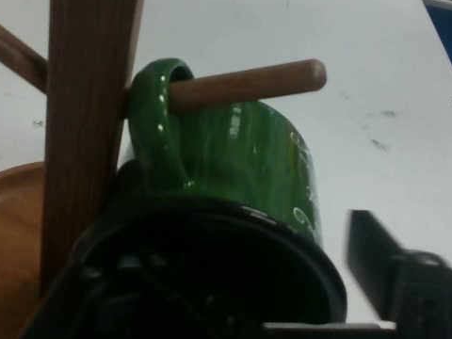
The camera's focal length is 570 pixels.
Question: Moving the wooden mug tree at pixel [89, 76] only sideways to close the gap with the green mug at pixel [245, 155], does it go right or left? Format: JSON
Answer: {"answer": "right"}

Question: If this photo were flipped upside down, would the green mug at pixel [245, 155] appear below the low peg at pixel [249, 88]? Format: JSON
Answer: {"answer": "no"}

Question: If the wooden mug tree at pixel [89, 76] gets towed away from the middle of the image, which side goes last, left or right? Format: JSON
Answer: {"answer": "right"}

